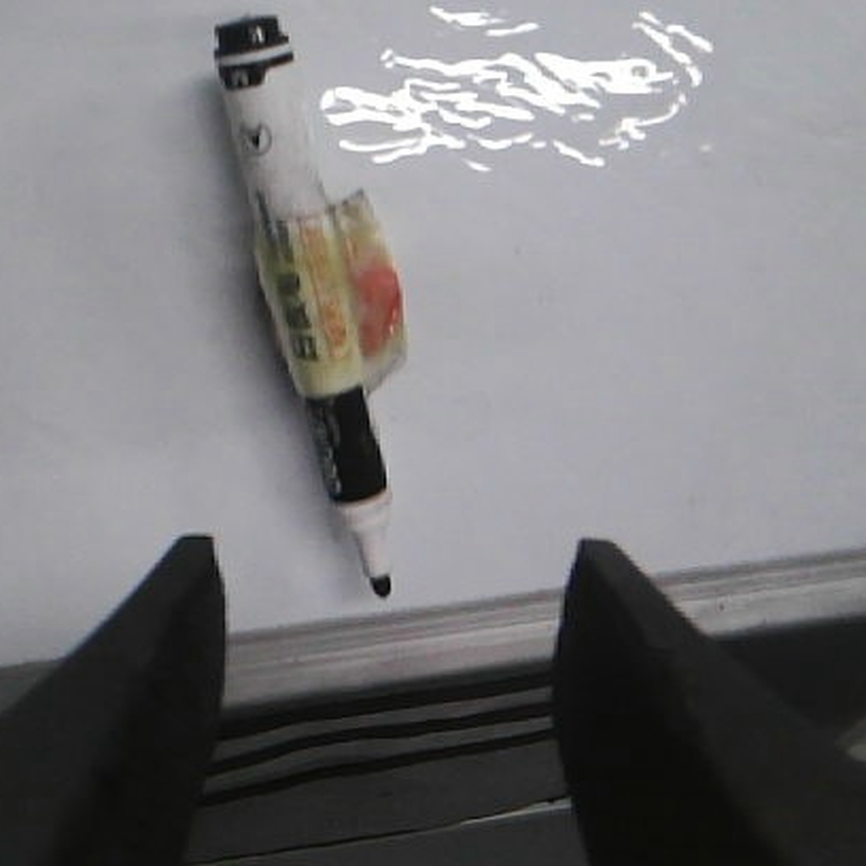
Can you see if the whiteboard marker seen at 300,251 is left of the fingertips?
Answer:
yes
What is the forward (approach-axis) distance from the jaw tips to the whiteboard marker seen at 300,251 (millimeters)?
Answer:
104 millimeters
